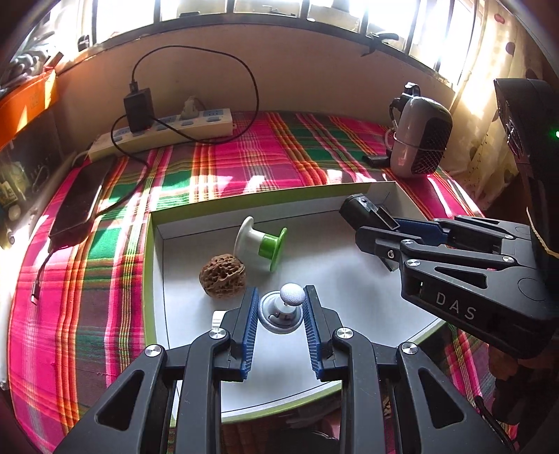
The walnut at (222, 275) and the black charger at (138, 110): distance?
1: 649 mm 2: 304 mm 3: 142 mm
2: 304 mm
Taking the spot at (128, 297) as the closer one, how much farther is the spot at (183, 162)?
1: 227 mm 2: 112 mm
2: 112 mm
Is the walnut at (222, 275) nearer to the point the photo was taken from than the black charger at (138, 110)?
1: Yes 2: No
1: Yes
In the actual world, the spot at (128, 297) is how far from the spot at (305, 232)?
1: 302 mm 2: 161 mm
2: 161 mm
I'm trying to tell which is farther from the camera, the spot at (305, 232) or the spot at (378, 212).
1: the spot at (305, 232) 2: the spot at (378, 212)
1: the spot at (305, 232)
What depth does the camera see the spot at (358, 334) at?
1: 108 mm 2: 152 mm 3: 76 mm 4: 54 mm
3: 76 mm
